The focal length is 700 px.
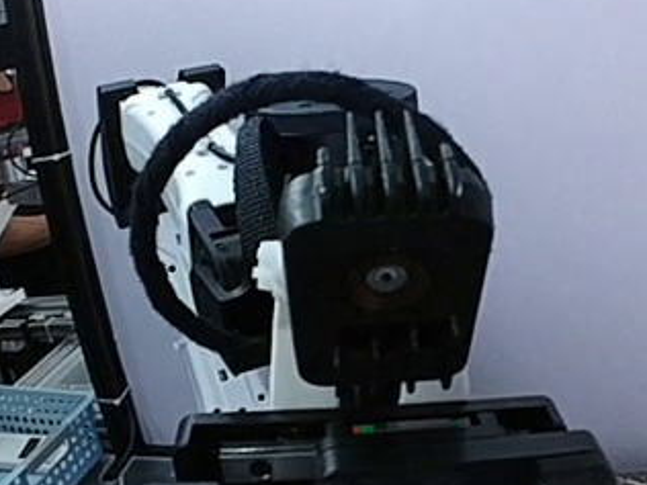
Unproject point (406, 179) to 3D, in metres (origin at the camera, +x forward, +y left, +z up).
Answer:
(0.116, -0.014, 0.011)

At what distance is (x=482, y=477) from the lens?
0.511ft

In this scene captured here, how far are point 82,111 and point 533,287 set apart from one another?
47.9 cm

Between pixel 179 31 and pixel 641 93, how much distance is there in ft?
1.40

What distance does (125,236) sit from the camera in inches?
28.17

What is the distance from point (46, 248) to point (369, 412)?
131.4 cm

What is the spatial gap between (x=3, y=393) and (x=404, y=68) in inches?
24.42

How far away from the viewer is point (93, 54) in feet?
2.17

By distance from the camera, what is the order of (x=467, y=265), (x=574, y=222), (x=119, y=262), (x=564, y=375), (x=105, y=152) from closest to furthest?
(x=467, y=265)
(x=105, y=152)
(x=574, y=222)
(x=564, y=375)
(x=119, y=262)

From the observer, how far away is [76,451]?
0.73m

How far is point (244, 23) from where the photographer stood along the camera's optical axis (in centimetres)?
62.2

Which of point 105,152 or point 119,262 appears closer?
point 105,152

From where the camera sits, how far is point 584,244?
24.39 inches

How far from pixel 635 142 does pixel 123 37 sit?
1.609ft

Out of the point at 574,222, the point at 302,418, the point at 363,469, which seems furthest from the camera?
the point at 574,222

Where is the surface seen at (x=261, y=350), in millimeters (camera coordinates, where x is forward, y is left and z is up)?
(294, 27, -46)

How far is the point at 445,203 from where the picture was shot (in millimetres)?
116

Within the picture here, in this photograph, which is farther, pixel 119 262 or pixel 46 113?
pixel 119 262

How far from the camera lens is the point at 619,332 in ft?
2.08

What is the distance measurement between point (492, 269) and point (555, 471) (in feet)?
1.67

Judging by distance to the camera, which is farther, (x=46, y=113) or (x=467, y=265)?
(x=46, y=113)

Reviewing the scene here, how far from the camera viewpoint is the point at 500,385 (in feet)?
2.22

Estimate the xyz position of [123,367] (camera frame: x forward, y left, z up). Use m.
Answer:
(0.766, 0.228, -0.139)
